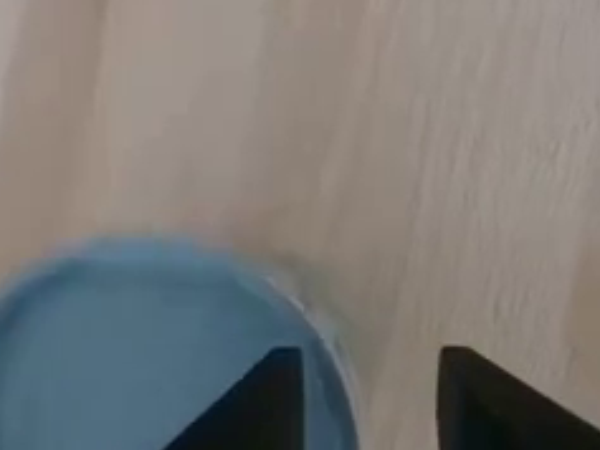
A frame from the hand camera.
**Question:** how far away is the can at (69, 415) from point (565, 314)
Answer in cm. No need to be exact.
**Answer:** 12 centimetres

**Question:** Could you check which is nearer to the camera, the can at (69, 415) or point (565, 314)?
**Answer:** the can at (69, 415)

**Question:** So how much further back is point (31, 249) than point (226, 425), then? Answer in cm. No need to be exact.
**Answer:** 17 centimetres

**Question:** What's the range from the camera to point (360, 6)? Answer in cm. No need to be exact.
**Answer:** 20 centimetres

**Question:** How far does point (424, 352) lie from the point of view of this shot? Answer in cm. No need to be exact.
**Answer:** 20 centimetres

**Question:** Along the viewing direction, how far away is point (583, 158)? Answer in cm. No need to be exact.
**Answer:** 20 centimetres

